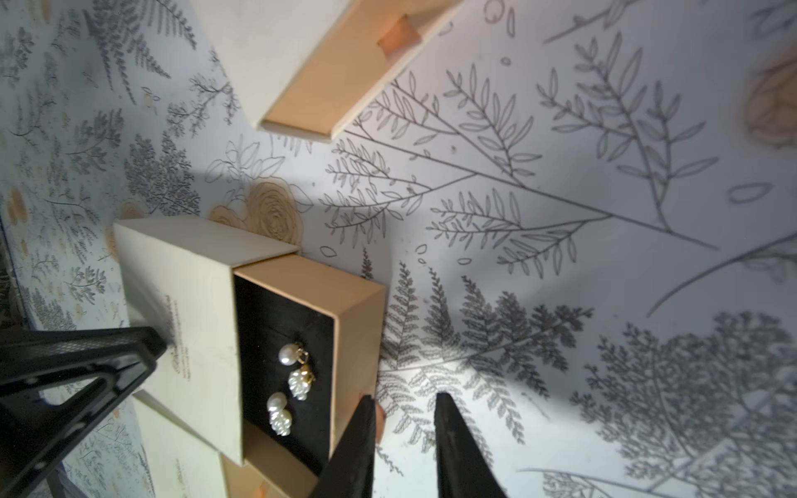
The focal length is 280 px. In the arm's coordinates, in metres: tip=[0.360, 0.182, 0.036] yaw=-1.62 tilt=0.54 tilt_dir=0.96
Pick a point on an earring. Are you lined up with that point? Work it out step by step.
Earring: pixel (280, 419)
Where the gripper would land: (428, 373)
Offset right in the image ≈ -0.064 m
Offset up in the image ≈ -0.027 m
Image right, in the arm's axes = (cos(yaw), sin(yaw)) = (cos(-1.62), sin(-1.62)) = (-0.049, -0.999)
Image up, in the arm's axes = (-sin(yaw), cos(yaw)) = (0.999, -0.049)
Move = offset right × image right + offset up × image up = -0.064 × (-0.049, -0.999) + (-0.027) × (0.999, -0.049) = (-0.024, 0.065) m
Goal = tip + move = (0.360, 0.182) + (-0.024, 0.065) = (0.336, 0.247) m
Distance to move = √((-0.024)² + 0.065²) = 0.069 m
Lined up (within 0.02 m)? 0.069 ≥ 0.02, so no
